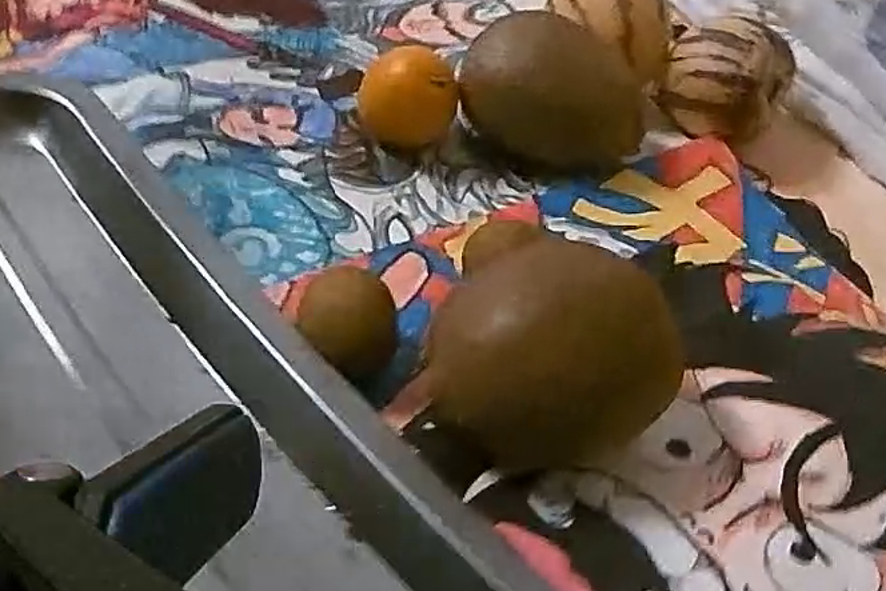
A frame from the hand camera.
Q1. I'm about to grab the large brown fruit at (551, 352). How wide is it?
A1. 6.4 cm, roughly.

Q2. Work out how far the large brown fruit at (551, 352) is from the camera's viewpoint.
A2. I'd estimate 23.1 cm.

